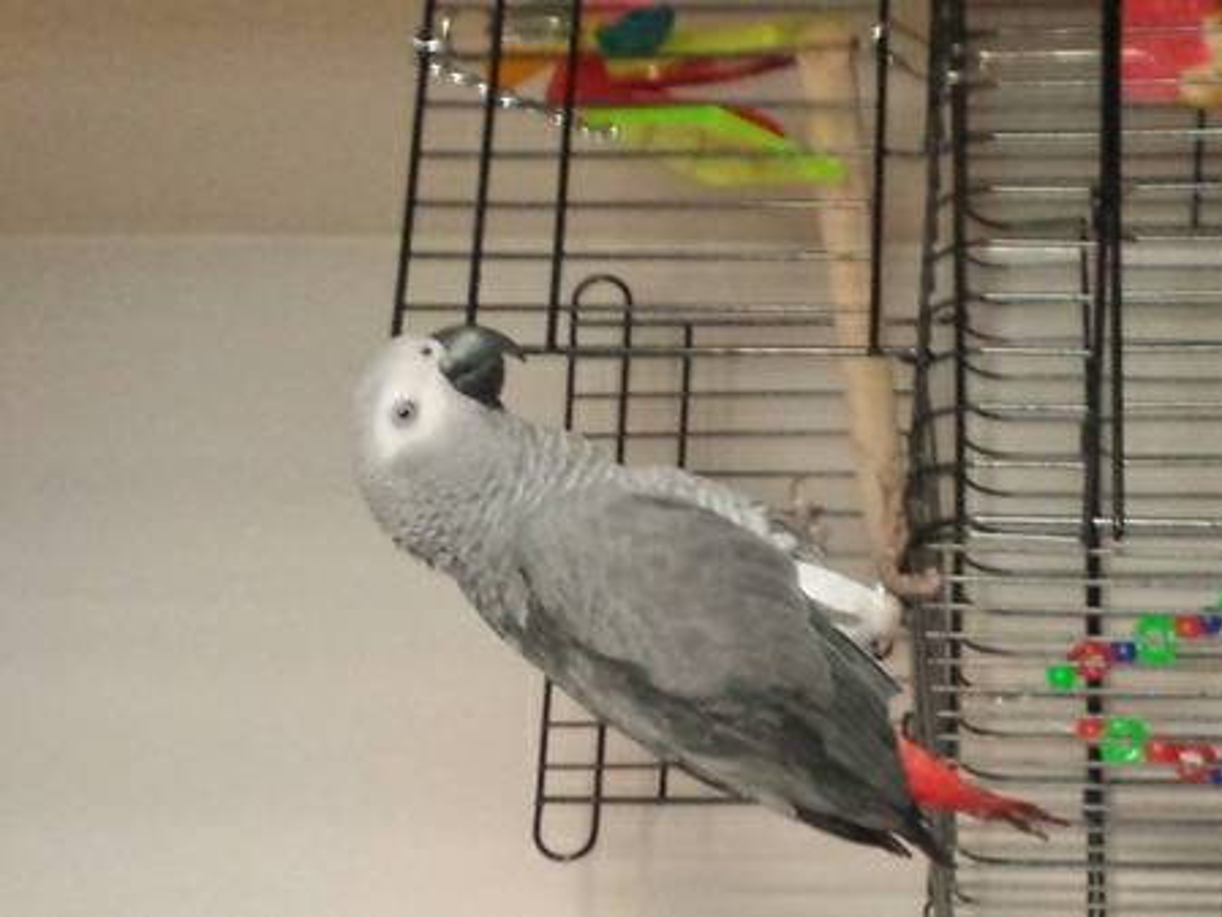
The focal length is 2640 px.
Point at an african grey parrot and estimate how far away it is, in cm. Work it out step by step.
Position in the image: (632, 589)
Edges: (366, 376), (943, 850)
Span in pixels = √((943 - 366)² + (850 - 376)²) = 747 px
True span ≈ 28.5 cm
Distance from the camera = focal length × true span / span in pixels = 2640 × 28.5 / 747 = 100.7 cm
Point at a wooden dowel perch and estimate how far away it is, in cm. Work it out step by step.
Position in the image: (853, 308)
Edges: (820, 20), (896, 591)
Span in pixels = √((896 - 820)² + (591 - 20)²) = 576 px
True span ≈ 25.1 cm
Distance from the camera = focal length × true span / span in pixels = 2640 × 25.1 / 576 = 115.0 cm
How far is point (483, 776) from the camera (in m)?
1.37
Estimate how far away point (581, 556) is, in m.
1.00
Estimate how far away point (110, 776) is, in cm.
138.6
